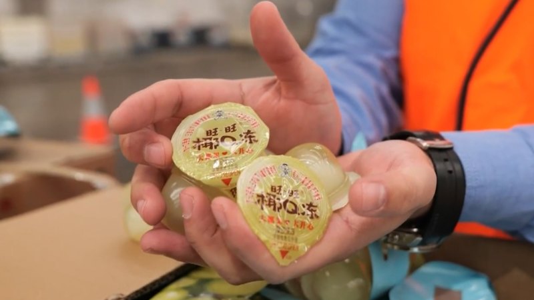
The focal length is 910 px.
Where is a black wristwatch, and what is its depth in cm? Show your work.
Position in the image: (440, 202)
Opposite edges: (422, 251), (443, 138)
Size in the image = √((443 - 422)² + (251 - 138)²) = 115 px
Physical size ≈ 7.0 cm
Depth = focal length × physical size / size in the image = 910 × 7.0 / 115 = 55.4 cm
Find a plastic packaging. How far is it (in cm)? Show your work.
Position in the image: (284, 205)
Opposite edges: (262, 157), (304, 253)
Size in the image = √((304 - 262)² + (253 - 157)²) = 105 px
Physical size ≈ 5.7 cm
Depth = focal length × physical size / size in the image = 910 × 5.7 / 105 = 49.4 cm
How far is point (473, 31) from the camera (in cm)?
71.8
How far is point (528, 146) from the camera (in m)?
0.586
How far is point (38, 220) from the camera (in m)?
0.667
